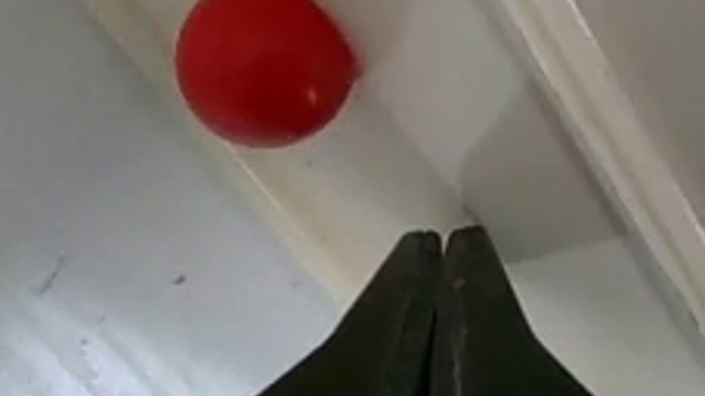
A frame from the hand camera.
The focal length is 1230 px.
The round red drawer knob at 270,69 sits 0.127 meters from the camera.
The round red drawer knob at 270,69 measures 0.019 meters across.
